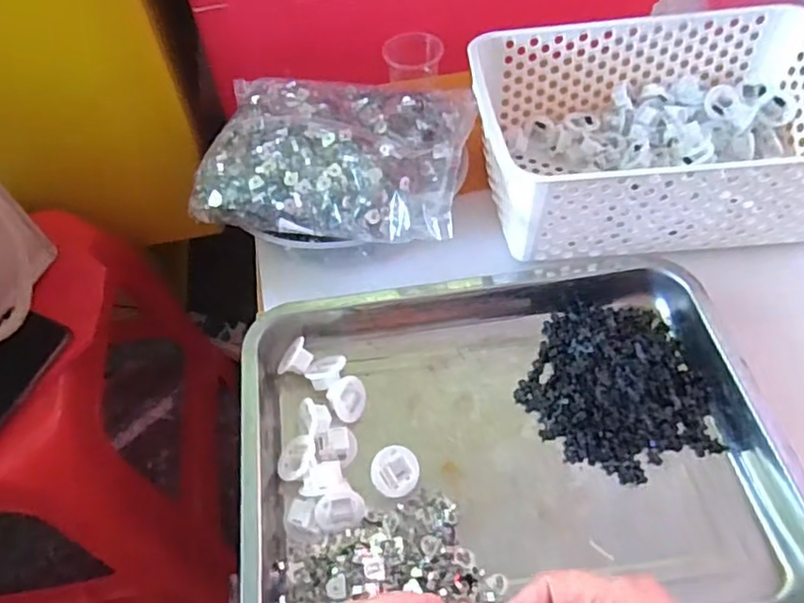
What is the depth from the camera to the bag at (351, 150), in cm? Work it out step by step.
Edges: (205, 152), (462, 182)
Actual size parallel to the image plane ≈ 23.9 cm
Apparent size = √((462 - 205)² + (182 - 152)²) = 259 px
Focal length ≈ 610 px
Distance = focal length · actual size / apparent size = 610 · 23.9 / 259 = 56.3 cm
